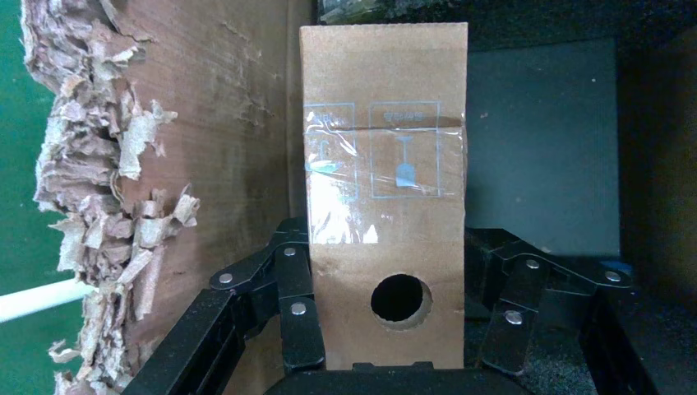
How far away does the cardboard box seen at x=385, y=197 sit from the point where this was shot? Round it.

Close to 13cm.

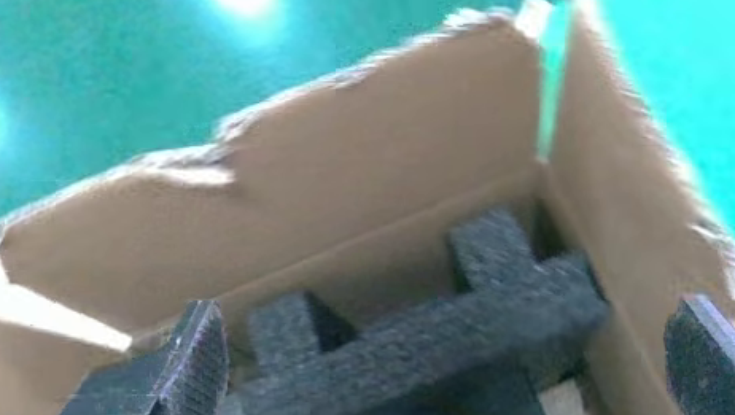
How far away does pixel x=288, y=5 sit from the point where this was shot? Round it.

Close to 49cm.

